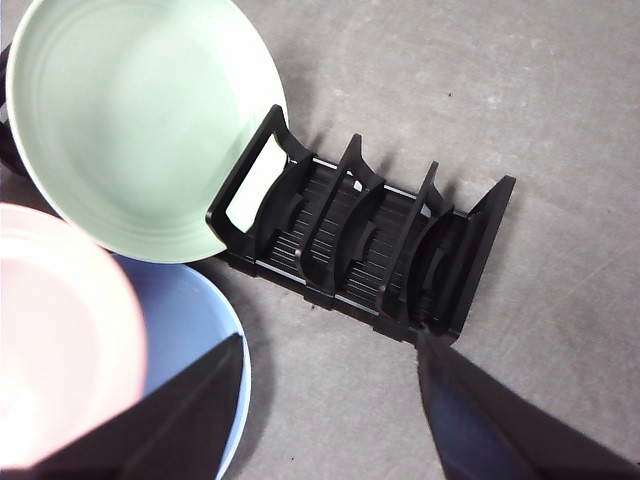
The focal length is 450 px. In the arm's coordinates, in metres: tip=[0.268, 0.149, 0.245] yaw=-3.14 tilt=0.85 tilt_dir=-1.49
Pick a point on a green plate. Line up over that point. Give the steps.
Green plate: pixel (138, 99)
Spot straight below the gripper: (353, 423)
Error right in the picture ≈ -0.144 m
Error up in the picture ≈ 0.199 m
Picture right, in the arm's axes = (cos(yaw), sin(yaw)) = (cos(-3.14), sin(-3.14)) = (-1.000, -0.002)
Picture up, in the arm's axes = (-sin(yaw), cos(yaw)) = (0.002, -1.000)
Move = error right · picture right + error up · picture up = -0.144 · (-1.000, -0.002) + 0.199 · (0.002, -1.000) = (0.144, -0.199) m
Target = tip + move = (0.268, 0.149) + (0.144, -0.199) = (0.412, -0.050) m
Distance to move = √(0.144² + (-0.199)²) = 0.246 m
Lined up already (within 0.02 m)? 0.246 ≥ 0.02, so no
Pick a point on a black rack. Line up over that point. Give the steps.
Black rack: pixel (381, 254)
Spot straight below the gripper: (353, 423)
Error right in the picture ≈ 0.025 m
Error up in the picture ≈ 0.124 m
Picture right, in the arm's axes = (cos(yaw), sin(yaw)) = (cos(-3.14), sin(-3.14)) = (-1.000, -0.002)
Picture up, in the arm's axes = (-sin(yaw), cos(yaw)) = (0.002, -1.000)
Move = error right · picture right + error up · picture up = 0.025 · (-1.000, -0.002) + 0.124 · (0.002, -1.000) = (-0.025, -0.124) m
Target = tip + move = (0.268, 0.149) + (-0.025, -0.124) = (0.243, 0.025) m
Distance to move = √((-0.025)² + (-0.124)²) = 0.126 m
Lined up already (within 0.02 m)? 0.126 ≥ 0.02, so no
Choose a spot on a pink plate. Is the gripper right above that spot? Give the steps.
Pink plate: pixel (72, 325)
Spot straight below the gripper: (353, 423)
Error right in the picture ≈ -0.181 m
Error up in the picture ≈ 0.052 m
Picture right, in the arm's axes = (cos(yaw), sin(yaw)) = (cos(-3.14), sin(-3.14)) = (-1.000, -0.002)
Picture up, in the arm's axes = (-sin(yaw), cos(yaw)) = (0.002, -1.000)
Move = error right · picture right + error up · picture up = -0.181 · (-1.000, -0.002) + 0.052 · (0.002, -1.000) = (0.181, -0.052) m
Target = tip + move = (0.268, 0.149) + (0.181, -0.052) = (0.449, 0.097) m
Distance to move = √(0.181² + (-0.052)²) = 0.188 m
Lined up (within 0.02 m)? 0.188 ≥ 0.02, so no
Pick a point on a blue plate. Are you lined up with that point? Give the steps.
Blue plate: pixel (190, 317)
Spot straight below the gripper: (353, 423)
Error right in the picture ≈ -0.123 m
Error up in the picture ≈ 0.072 m
Picture right, in the arm's axes = (cos(yaw), sin(yaw)) = (cos(-3.14), sin(-3.14)) = (-1.000, -0.002)
Picture up, in the arm's axes = (-sin(yaw), cos(yaw)) = (0.002, -1.000)
Move = error right · picture right + error up · picture up = -0.123 · (-1.000, -0.002) + 0.072 · (0.002, -1.000) = (0.123, -0.072) m
Target = tip + move = (0.268, 0.149) + (0.123, -0.072) = (0.391, 0.077) m
Distance to move = √(0.123² + (-0.072)²) = 0.143 m
Lined up (within 0.02 m)? 0.143 ≥ 0.02, so no
